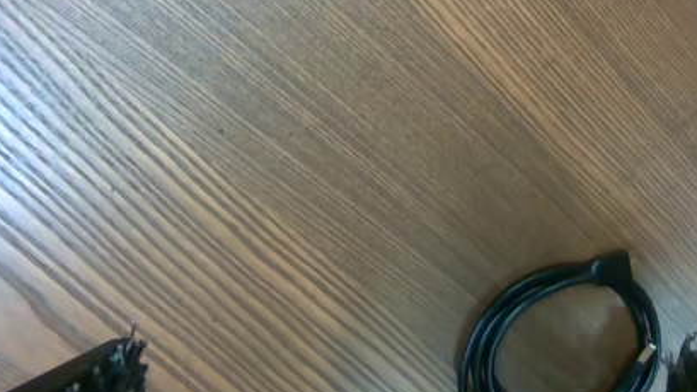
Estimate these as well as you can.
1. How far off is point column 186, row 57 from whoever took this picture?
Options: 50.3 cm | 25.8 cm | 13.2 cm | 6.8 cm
25.8 cm
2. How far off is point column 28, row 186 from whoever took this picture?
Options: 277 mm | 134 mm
277 mm
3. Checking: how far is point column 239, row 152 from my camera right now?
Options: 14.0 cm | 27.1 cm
27.1 cm
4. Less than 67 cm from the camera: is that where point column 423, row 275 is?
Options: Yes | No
Yes
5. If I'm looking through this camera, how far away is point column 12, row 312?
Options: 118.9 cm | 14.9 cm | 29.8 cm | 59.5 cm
29.8 cm
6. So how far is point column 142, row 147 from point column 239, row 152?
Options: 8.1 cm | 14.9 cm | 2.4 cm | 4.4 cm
4.4 cm
